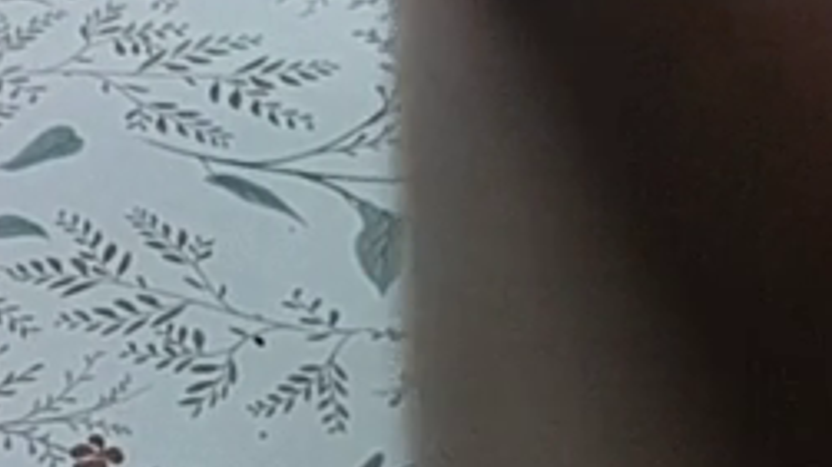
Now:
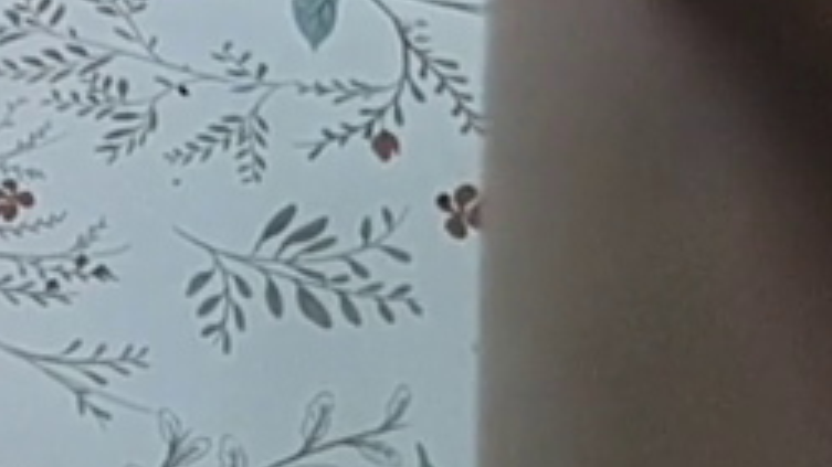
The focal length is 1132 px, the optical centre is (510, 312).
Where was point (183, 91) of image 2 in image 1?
[259, 340]
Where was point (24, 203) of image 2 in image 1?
[113, 460]
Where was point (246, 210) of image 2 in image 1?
[335, 460]
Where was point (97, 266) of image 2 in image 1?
out of view
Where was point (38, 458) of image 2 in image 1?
out of view
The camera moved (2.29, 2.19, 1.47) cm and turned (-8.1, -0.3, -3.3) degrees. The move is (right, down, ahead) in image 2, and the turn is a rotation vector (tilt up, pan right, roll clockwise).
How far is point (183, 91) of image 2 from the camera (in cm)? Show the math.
In image 1: (259, 340)
Lens distortion: too large to triangulate
Depth by eye ≈ 31.7 cm
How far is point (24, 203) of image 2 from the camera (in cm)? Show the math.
In image 1: (113, 460)
Lens distortion: too large to triangulate
Depth by eye ≈ 29.1 cm
